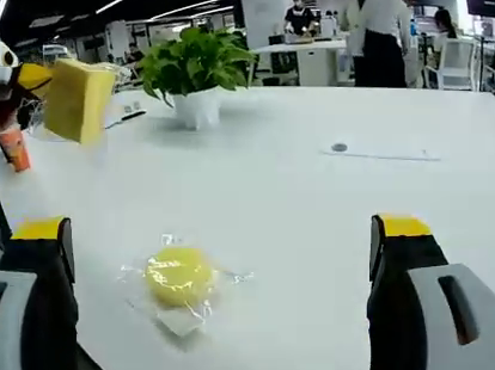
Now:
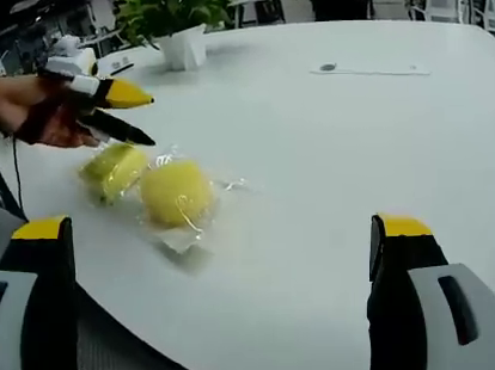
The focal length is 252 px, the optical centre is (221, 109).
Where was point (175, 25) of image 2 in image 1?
[191, 86]
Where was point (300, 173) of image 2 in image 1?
[301, 270]
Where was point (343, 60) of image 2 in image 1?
[355, 139]
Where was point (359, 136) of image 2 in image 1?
[362, 233]
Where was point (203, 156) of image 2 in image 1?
[208, 239]
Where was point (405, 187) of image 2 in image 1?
hidden
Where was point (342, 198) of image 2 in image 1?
[336, 298]
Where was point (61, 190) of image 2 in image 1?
hidden
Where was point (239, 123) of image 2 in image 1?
[247, 206]
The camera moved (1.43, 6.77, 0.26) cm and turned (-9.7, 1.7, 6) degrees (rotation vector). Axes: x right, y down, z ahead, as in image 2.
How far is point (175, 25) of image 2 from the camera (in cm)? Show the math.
Match in image 1: (191, 86)
Lens distortion: too large to triangulate
Depth by eye ~ 72.3 cm
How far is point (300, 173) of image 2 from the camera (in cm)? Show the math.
Match in image 1: (301, 270)
Lens distortion: too large to triangulate
Depth by eye ~ 29.3 cm
